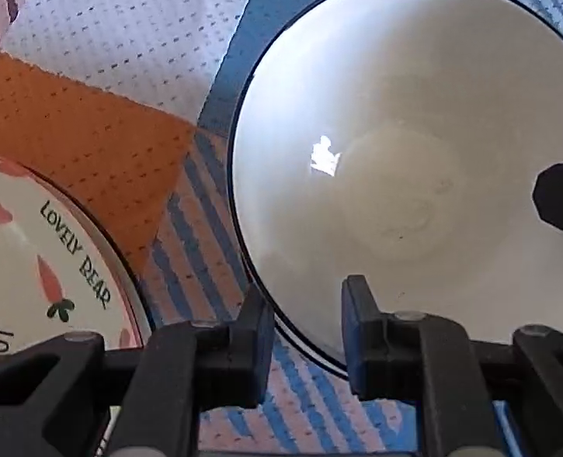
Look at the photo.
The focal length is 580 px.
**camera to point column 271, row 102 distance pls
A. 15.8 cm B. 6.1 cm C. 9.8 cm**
A

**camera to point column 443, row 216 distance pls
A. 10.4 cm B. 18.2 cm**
B

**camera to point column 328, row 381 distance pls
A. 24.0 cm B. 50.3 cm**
A

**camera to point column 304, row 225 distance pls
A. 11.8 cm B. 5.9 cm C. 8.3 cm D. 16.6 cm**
D

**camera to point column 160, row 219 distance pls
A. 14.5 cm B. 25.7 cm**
B

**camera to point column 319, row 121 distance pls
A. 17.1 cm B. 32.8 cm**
A

